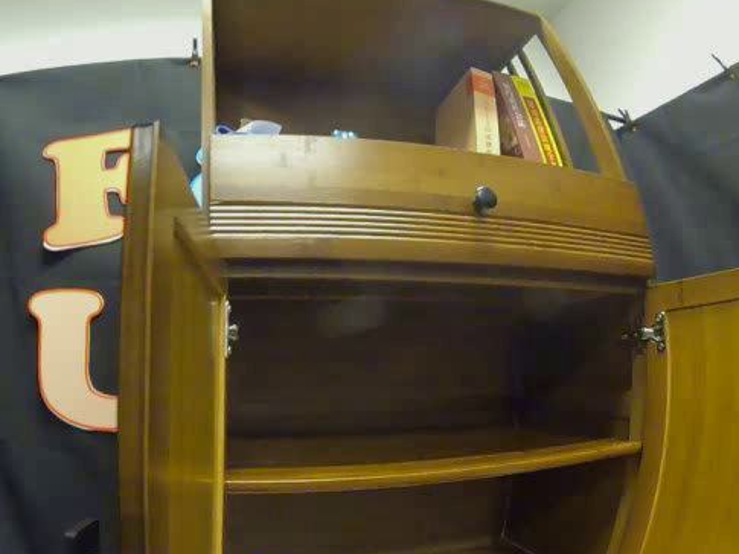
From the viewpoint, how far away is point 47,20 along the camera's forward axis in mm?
1441

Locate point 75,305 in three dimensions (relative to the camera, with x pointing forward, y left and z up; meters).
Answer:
(0.811, 0.560, -0.051)

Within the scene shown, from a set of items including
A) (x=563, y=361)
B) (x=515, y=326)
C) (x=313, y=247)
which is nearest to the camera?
(x=313, y=247)

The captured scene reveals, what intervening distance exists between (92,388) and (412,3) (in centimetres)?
103.4

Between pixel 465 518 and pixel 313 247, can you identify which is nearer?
pixel 313 247

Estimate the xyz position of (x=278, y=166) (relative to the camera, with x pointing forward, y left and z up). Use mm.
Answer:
(475, 85, 127)

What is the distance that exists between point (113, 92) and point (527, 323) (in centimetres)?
110.0

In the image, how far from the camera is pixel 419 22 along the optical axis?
0.816 meters

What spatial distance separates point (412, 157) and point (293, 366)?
0.416 meters

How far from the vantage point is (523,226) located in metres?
0.548

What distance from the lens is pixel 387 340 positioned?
0.811 m

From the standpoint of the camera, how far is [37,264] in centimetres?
82.5

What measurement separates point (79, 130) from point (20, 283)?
1.456 ft

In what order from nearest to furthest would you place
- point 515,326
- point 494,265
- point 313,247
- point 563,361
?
point 313,247 < point 494,265 < point 563,361 < point 515,326

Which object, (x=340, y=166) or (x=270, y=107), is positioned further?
(x=270, y=107)

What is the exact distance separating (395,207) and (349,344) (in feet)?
1.172

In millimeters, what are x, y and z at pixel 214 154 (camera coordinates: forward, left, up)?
(461, 147, 144)

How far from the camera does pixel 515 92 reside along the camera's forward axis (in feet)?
2.704

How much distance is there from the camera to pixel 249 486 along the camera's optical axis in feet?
1.252

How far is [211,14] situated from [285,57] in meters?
0.298

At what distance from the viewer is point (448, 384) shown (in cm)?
84.0

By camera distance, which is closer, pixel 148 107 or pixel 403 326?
pixel 403 326

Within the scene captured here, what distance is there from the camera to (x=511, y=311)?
0.893 m
